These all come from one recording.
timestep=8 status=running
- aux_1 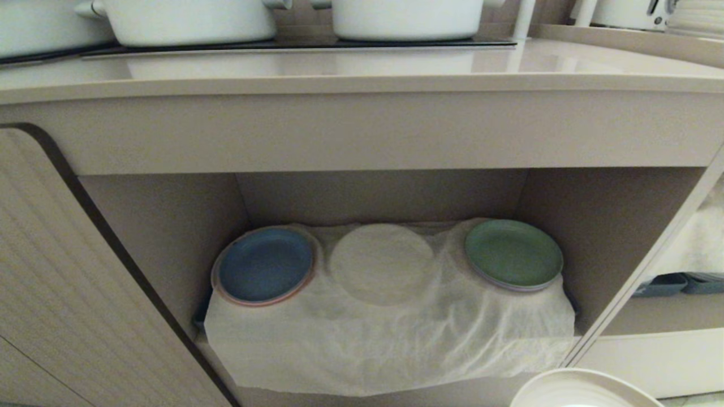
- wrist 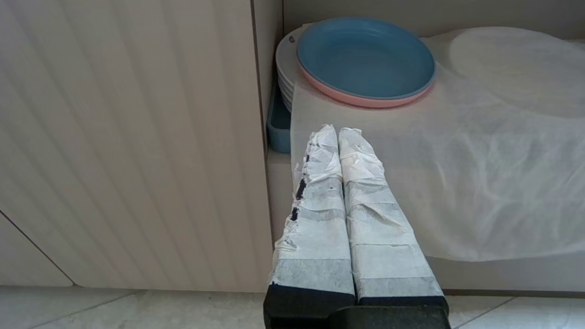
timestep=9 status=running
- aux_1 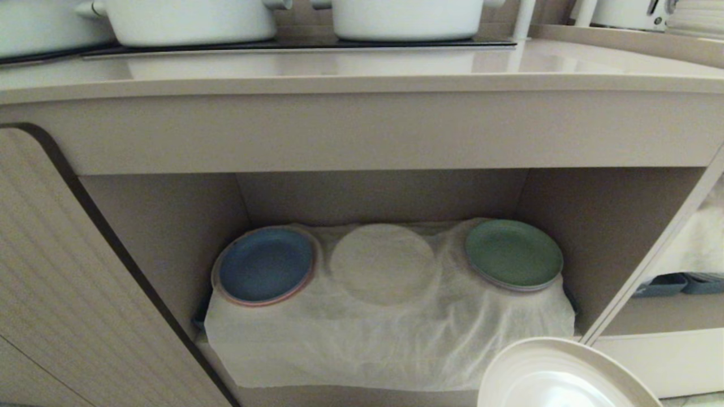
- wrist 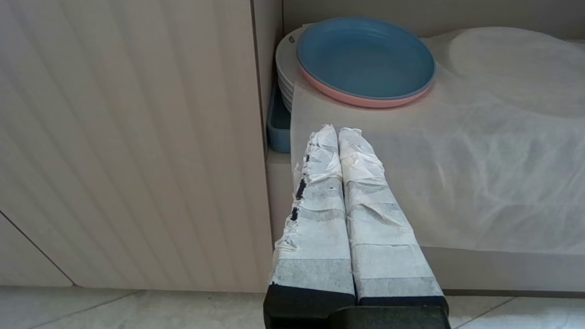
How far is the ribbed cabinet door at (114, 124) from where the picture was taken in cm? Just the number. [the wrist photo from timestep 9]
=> 37.5
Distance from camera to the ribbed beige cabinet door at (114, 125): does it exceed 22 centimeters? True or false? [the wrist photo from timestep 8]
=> true
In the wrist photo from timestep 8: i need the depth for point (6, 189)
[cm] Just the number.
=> 46.5
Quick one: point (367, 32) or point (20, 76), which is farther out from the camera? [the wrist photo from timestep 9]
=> point (367, 32)
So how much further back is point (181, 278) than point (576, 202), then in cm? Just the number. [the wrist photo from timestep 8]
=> 16.9
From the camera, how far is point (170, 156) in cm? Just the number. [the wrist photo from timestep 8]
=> 40.6
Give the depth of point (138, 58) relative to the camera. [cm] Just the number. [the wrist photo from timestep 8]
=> 31.9
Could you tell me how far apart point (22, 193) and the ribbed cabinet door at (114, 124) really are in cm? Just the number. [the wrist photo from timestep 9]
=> 20.6
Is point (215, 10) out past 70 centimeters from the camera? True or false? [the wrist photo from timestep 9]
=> false
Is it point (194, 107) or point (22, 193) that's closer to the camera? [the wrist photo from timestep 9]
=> point (194, 107)
